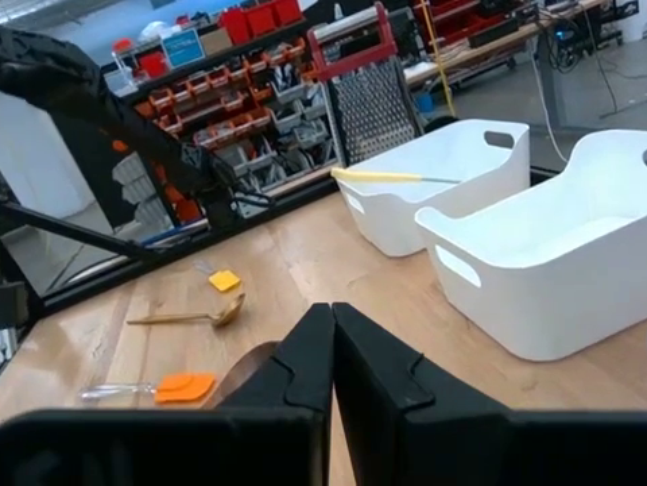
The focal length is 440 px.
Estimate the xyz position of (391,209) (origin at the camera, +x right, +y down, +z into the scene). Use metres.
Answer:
(0.069, -0.034, 0.458)

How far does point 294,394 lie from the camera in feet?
0.200

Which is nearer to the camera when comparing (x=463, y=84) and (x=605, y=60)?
(x=605, y=60)

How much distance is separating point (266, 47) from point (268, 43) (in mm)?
27

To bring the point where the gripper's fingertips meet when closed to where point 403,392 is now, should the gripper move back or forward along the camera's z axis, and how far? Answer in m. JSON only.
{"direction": "back", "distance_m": 0.046}

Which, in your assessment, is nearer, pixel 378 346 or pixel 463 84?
pixel 378 346

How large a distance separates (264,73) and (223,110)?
283mm

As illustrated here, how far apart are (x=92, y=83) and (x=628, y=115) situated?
313.2 cm

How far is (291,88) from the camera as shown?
87.71 inches

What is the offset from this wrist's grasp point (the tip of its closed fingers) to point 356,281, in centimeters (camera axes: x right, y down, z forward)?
(3.3, 2.2, 36.7)

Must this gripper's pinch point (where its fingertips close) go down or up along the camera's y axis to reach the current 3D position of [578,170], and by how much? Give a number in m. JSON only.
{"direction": "up", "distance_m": 0.084}

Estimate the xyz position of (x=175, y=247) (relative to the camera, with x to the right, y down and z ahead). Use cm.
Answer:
(-25.5, 0.8, 73.3)

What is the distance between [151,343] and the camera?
19.73 inches

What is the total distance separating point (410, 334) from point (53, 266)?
3805 millimetres

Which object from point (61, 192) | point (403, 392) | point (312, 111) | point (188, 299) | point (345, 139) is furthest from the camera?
point (61, 192)

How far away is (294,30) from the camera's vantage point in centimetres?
214.1

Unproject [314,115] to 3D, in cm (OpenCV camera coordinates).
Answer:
(-5.0, -65.8, 226.7)

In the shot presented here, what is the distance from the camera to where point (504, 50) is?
2452mm

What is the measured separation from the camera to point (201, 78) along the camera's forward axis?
217.9 cm

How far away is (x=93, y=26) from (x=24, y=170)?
5.291ft

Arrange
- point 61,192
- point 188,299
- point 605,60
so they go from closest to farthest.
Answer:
point 188,299
point 605,60
point 61,192

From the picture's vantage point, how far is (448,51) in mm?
2463

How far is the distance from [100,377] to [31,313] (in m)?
0.329

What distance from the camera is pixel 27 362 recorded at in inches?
22.43

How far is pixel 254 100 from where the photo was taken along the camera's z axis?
2.249m

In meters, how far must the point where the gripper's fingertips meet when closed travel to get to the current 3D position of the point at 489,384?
0.232

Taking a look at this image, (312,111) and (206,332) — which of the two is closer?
(206,332)
